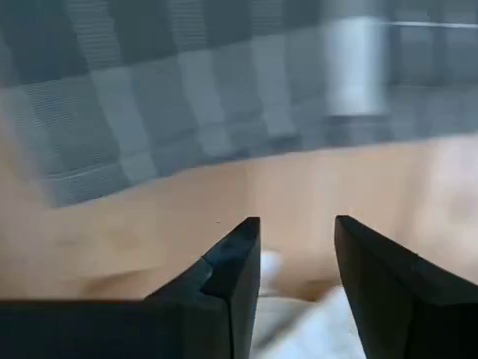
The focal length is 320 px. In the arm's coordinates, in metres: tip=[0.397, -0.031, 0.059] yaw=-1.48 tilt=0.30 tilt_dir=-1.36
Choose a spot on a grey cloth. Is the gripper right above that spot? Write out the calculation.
Grey cloth: at (153, 88)
Spot straight below the gripper: (247, 173)
Error right in the image: about -0.043 m
Error up in the image: about 0.046 m
Image right, in the arm's axes = (cos(yaw), sin(yaw)) = (cos(-1.48), sin(-1.48)) = (0.091, -0.996)
Image up, in the arm's axes = (-sin(yaw), cos(yaw)) = (0.996, 0.091)
Move = error right * image right + error up * image up = -0.043 * (0.091, -0.996) + 0.046 * (0.996, 0.091) = (0.042, 0.047) m
Goal = tip + move = (0.397, -0.031) + (0.042, 0.047) = (0.439, 0.016) m
Length of the move = sqrt(0.042^2 + 0.047^2) = 0.063 m
Lined up (within 0.02 m)? 0.063 >= 0.02, so no
